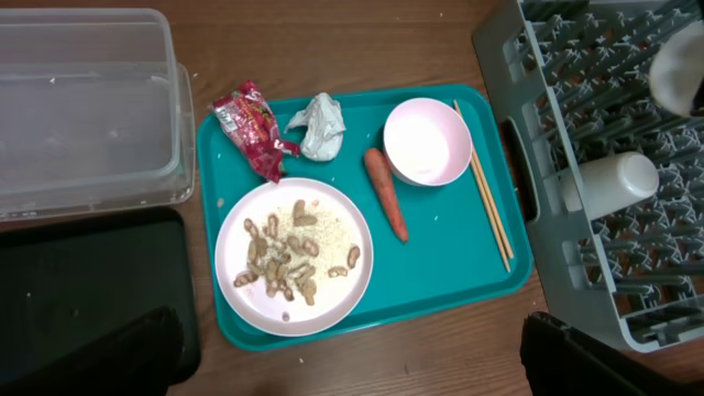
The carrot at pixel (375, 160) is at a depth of 18 inches.
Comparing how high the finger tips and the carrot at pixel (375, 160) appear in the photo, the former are lower.
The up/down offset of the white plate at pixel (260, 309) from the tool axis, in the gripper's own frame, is 9 inches down.
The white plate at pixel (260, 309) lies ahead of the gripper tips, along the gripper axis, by 10 inches.
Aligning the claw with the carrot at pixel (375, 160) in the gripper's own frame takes 1 inch right and 3 inches down.
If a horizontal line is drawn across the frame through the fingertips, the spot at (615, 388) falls below it.
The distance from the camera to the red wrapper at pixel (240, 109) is 17 inches.
